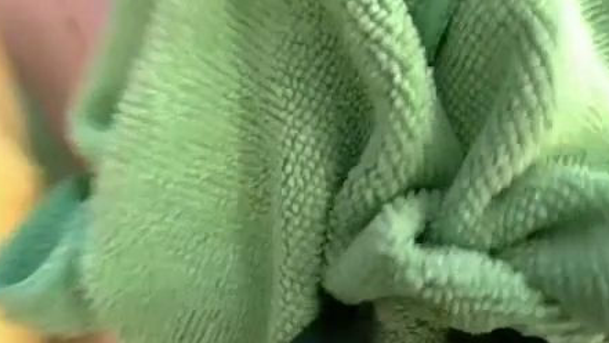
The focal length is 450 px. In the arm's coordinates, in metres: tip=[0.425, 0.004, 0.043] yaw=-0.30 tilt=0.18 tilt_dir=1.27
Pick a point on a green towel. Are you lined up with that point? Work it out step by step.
Green towel: pixel (401, 271)
Going straight down, the gripper lands at: (410, 315)
Offset right in the image ≈ -0.005 m
Offset up in the image ≈ 0.020 m
Image right, in the arm's axes = (cos(yaw), sin(yaw)) = (cos(-0.30), sin(-0.30)) = (0.955, -0.296)
Image up, in the arm's axes = (-sin(yaw), cos(yaw)) = (0.296, 0.955)
Move = offset right × image right + offset up × image up = -0.005 × (0.955, -0.296) + 0.020 × (0.296, 0.955) = (0.001, 0.021) m
Target = tip + move = (0.425, 0.004) + (0.001, 0.021) = (0.426, 0.025) m
Distance to move = √(0.001² + 0.021²) = 0.021 m
Lined up (within 0.02 m)? 0.021 ≥ 0.02, so no
